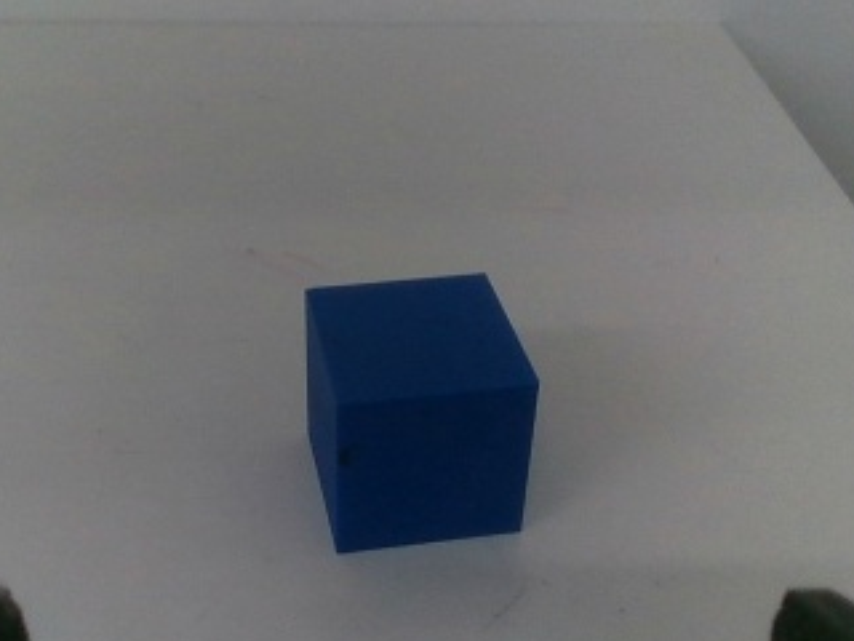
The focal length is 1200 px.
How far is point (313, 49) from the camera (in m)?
0.599
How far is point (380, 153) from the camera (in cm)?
50.4
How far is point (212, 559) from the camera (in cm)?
31.0
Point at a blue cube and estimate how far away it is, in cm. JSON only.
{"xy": [425, 385], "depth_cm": 28.7}
